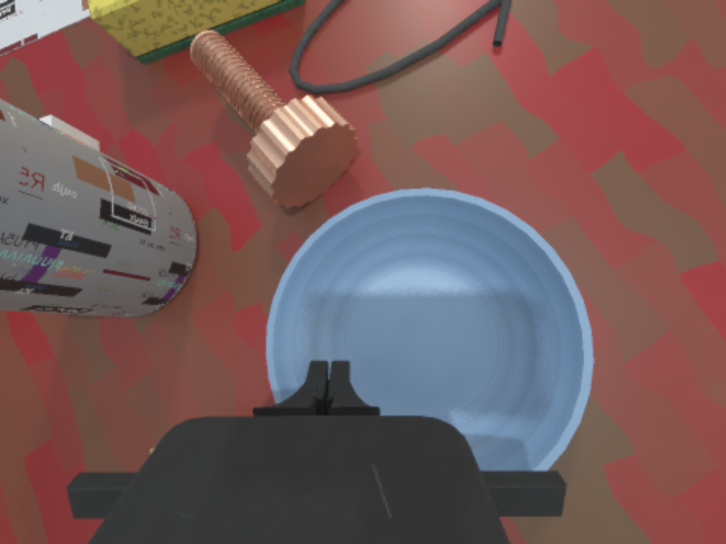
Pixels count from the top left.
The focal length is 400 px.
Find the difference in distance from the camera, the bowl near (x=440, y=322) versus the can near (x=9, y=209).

by 0.060 m

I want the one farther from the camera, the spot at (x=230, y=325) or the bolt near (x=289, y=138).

The spot at (x=230, y=325) is further away.

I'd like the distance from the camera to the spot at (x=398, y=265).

I'd say 0.183 m.

